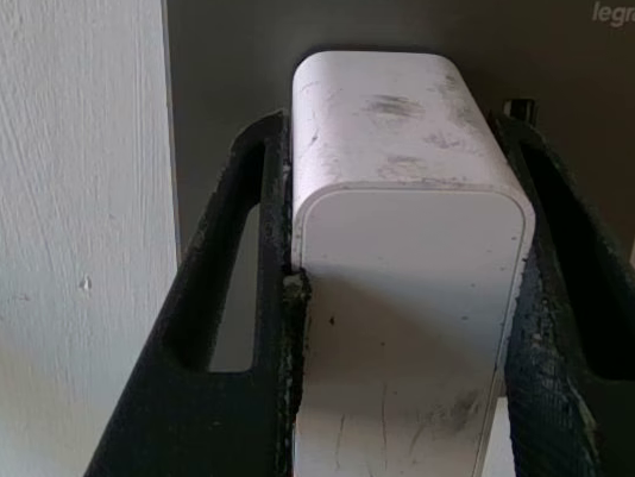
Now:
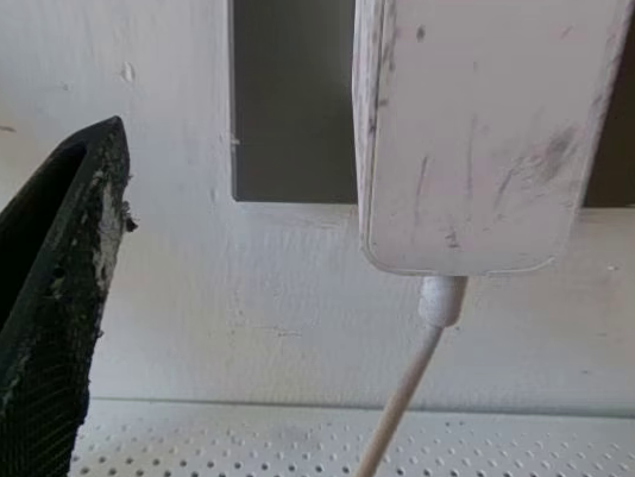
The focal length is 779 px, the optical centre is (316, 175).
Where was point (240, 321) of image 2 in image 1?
out of view
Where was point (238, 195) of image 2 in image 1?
hidden
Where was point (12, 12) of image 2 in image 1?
out of view
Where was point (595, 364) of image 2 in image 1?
out of view
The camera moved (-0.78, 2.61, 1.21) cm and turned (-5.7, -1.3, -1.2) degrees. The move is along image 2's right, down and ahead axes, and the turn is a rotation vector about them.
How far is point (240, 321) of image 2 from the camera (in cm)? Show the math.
Match in image 1: out of view, so can't triangulate
Estimated depth ≈ 19.8 cm
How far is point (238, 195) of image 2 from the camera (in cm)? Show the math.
Match in image 1: hidden, so can't triangulate
Estimated depth ≈ 16.7 cm
